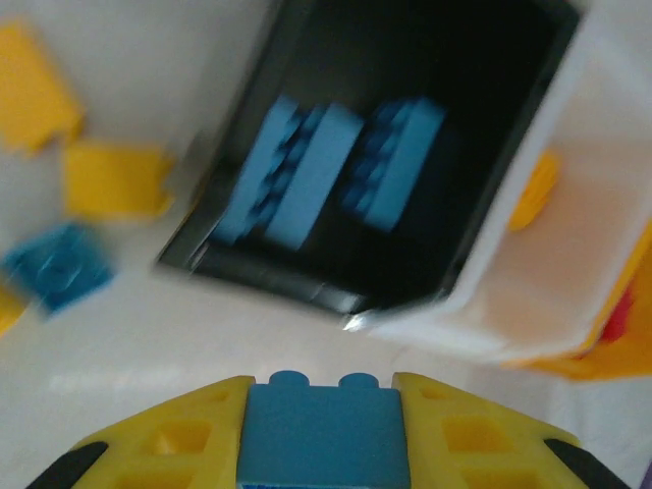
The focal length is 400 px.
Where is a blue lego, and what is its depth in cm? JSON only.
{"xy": [324, 436], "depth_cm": 7.4}
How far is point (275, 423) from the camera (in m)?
0.074
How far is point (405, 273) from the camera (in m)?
0.201
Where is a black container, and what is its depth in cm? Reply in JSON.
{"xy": [255, 276], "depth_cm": 18.4}
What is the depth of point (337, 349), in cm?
26.8
